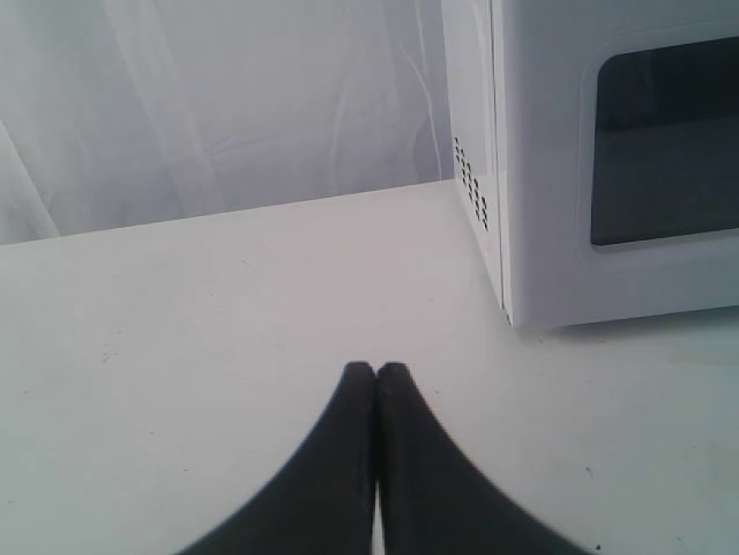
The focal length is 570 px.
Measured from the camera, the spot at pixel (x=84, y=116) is 626 millimeters away.
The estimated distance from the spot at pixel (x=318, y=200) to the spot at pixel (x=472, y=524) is 574 millimeters.
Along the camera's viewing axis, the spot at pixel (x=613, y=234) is 329 millimeters out.
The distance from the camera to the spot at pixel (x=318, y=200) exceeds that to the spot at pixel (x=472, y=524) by 563 millimeters.
